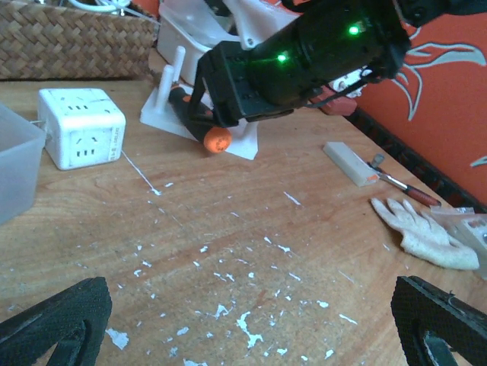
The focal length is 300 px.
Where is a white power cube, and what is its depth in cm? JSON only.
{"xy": [85, 123], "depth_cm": 25.2}
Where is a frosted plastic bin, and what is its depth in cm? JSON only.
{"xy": [23, 140], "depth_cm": 20.2}
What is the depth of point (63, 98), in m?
0.257
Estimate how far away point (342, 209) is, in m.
0.414
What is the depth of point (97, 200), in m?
0.265
